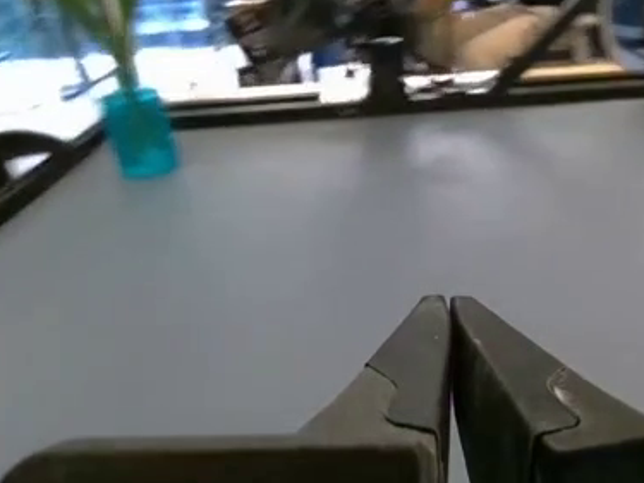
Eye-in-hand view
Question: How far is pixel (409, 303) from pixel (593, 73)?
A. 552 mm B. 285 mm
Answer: A.

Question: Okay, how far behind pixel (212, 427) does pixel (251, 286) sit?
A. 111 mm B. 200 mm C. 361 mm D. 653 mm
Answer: A.

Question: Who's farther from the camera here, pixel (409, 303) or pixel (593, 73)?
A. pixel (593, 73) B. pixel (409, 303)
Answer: A.

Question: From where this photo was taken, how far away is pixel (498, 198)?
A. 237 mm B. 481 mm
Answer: B.

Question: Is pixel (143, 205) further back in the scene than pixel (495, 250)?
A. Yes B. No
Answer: A.

